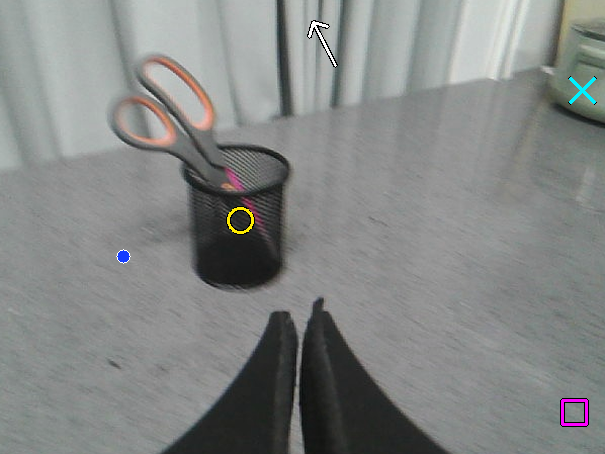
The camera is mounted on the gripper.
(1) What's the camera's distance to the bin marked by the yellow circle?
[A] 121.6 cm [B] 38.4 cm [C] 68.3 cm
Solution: [B]
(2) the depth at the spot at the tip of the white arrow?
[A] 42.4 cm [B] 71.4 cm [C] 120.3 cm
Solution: [B]
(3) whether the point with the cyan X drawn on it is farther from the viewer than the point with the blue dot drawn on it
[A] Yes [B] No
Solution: [A]
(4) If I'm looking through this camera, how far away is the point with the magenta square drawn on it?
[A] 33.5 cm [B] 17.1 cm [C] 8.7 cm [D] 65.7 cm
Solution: [A]
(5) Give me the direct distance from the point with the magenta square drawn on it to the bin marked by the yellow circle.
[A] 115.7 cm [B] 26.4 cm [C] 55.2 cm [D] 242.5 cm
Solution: [B]
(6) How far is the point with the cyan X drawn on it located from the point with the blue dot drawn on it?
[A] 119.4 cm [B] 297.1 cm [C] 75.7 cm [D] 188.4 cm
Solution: [C]
